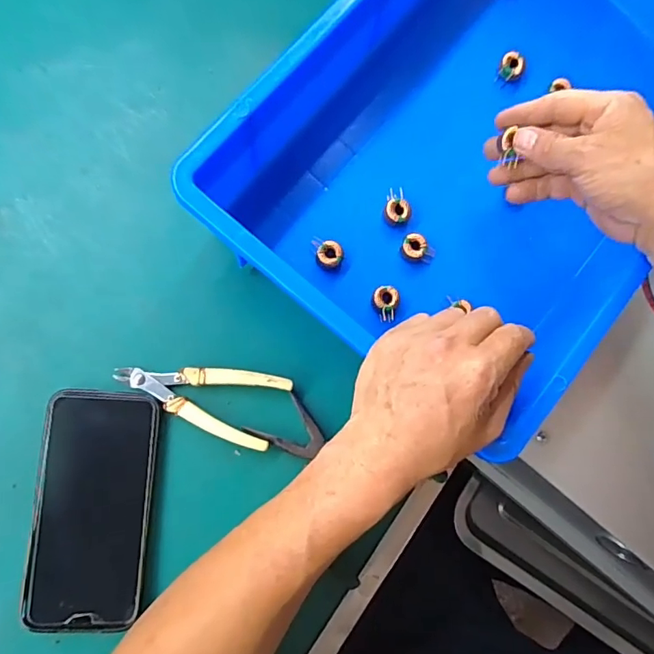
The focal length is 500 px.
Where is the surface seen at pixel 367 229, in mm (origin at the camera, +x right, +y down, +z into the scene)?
(34, -76, 420)

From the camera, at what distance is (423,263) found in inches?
16.47

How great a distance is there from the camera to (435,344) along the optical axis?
11.25 inches

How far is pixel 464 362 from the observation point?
0.906 ft

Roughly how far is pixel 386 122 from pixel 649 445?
34.0 centimetres

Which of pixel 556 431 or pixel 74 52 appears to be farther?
pixel 74 52

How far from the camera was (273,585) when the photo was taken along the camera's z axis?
271mm

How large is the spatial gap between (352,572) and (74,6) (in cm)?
49.1

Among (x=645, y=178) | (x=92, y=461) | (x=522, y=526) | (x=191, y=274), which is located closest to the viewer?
(x=645, y=178)

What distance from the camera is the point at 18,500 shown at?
1.108 ft

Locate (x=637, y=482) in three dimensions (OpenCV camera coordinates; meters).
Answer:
(0.245, 0.126, 0.380)

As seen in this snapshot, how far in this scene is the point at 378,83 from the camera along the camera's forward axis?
43.9cm

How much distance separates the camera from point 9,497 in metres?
0.34

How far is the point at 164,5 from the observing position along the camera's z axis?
0.44 m

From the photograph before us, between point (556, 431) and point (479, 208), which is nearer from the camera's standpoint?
point (556, 431)

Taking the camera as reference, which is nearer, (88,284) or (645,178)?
(645,178)

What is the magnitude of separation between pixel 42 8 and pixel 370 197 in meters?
0.29

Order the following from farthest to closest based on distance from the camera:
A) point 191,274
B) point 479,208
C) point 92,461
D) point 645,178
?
point 479,208 > point 191,274 > point 92,461 > point 645,178

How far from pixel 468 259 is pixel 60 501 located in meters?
0.36

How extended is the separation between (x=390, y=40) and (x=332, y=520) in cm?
38.5

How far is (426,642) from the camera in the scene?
485 millimetres

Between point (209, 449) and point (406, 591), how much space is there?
289 millimetres

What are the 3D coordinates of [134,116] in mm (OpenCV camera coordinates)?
(-151, -160, 416)
